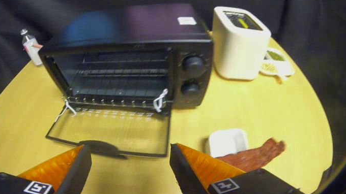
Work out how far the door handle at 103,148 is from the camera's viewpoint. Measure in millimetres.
Approx. 304 millimetres.
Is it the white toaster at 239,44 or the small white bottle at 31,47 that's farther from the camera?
The small white bottle.
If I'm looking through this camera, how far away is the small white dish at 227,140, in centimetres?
Approx. 30 centimetres.
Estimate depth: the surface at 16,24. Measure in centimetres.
Approx. 55 centimetres.
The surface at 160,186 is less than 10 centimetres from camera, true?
No.
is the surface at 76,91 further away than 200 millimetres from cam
Yes.
